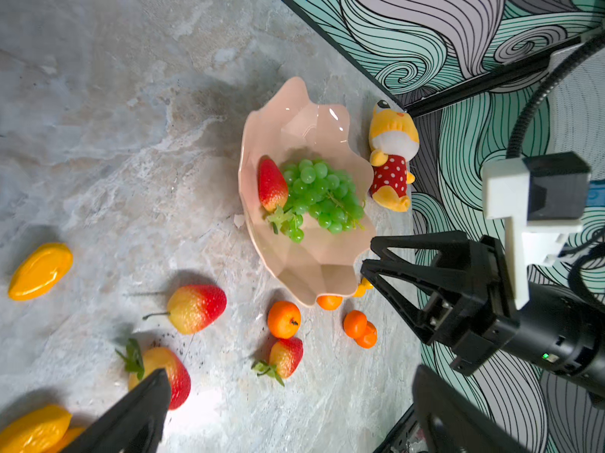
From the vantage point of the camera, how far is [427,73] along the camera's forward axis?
0.649 meters

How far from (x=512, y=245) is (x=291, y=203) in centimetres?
21.3

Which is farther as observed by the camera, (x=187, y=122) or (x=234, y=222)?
(x=234, y=222)

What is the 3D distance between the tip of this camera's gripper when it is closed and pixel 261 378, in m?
0.244

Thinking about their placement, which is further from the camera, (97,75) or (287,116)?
(287,116)

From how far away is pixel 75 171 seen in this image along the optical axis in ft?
0.623

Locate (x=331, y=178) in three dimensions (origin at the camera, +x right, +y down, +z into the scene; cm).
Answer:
(3.6, -5.7, 33.1)

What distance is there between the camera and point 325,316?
1.312 ft

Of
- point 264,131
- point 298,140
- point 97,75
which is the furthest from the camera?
point 298,140

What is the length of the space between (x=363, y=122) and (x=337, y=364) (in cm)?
43.8

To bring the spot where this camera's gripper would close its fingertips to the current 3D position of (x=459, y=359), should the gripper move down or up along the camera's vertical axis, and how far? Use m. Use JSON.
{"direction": "down", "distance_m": 0.043}

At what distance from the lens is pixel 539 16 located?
19.93 inches

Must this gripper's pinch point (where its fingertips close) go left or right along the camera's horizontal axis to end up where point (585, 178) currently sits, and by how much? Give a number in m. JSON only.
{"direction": "right", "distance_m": 0.155}

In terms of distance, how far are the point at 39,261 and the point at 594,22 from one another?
0.907 metres

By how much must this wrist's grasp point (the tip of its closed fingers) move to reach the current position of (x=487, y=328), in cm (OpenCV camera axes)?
(13.0, 1.2, 8.3)

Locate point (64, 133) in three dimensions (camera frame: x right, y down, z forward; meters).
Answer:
(-0.181, -0.066, 0.187)

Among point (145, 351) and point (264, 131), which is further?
point (264, 131)

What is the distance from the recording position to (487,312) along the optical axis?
0.184 metres

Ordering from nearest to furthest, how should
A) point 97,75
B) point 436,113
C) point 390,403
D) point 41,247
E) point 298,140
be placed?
point 41,247 < point 97,75 < point 298,140 < point 390,403 < point 436,113

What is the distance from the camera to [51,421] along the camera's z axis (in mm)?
154

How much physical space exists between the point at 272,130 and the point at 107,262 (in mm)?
208

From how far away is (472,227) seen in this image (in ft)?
2.247

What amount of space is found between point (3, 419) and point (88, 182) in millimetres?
156

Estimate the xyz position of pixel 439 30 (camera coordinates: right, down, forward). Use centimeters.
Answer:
(27.2, -36.5, 52.8)

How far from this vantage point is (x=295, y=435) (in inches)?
13.12

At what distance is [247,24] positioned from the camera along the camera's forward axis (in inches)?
12.97

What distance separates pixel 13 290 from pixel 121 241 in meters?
0.070
